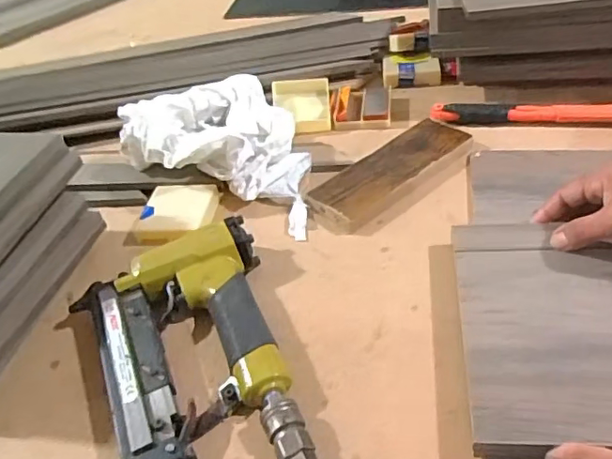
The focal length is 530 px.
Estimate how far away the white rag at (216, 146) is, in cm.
56.0
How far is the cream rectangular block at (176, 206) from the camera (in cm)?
52.7
